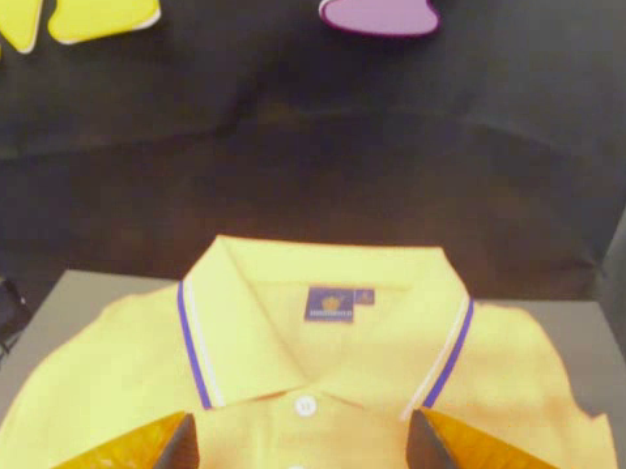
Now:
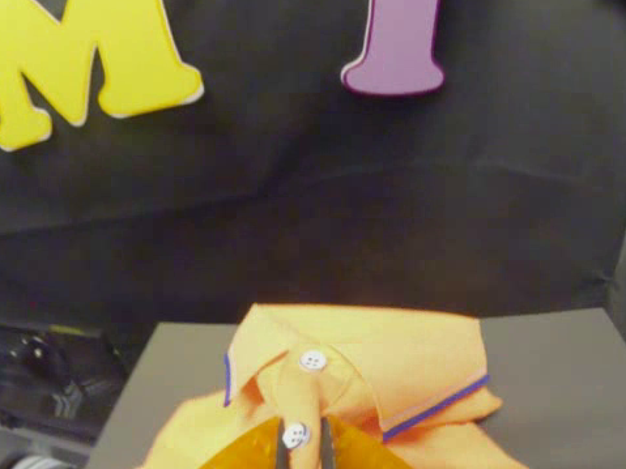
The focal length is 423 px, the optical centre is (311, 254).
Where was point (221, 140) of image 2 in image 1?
[179, 71]
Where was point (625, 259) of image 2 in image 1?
[617, 244]
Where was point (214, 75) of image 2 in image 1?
[175, 0]
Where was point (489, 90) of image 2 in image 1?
[488, 44]
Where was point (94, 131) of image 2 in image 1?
[43, 59]
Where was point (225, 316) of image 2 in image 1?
[161, 265]
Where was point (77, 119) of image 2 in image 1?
[26, 46]
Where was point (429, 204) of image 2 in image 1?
[405, 159]
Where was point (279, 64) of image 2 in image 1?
out of view
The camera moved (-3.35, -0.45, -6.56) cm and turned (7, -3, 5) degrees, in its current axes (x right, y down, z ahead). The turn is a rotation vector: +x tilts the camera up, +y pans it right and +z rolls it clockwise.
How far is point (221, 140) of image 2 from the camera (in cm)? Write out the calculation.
In image 1: (179, 71)
Lens distortion: too large to triangulate
Depth by eye ≈ 54.7 cm
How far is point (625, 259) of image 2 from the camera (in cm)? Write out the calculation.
In image 1: (617, 244)
Lens distortion: too large to triangulate
Depth by eye ≈ 51.9 cm
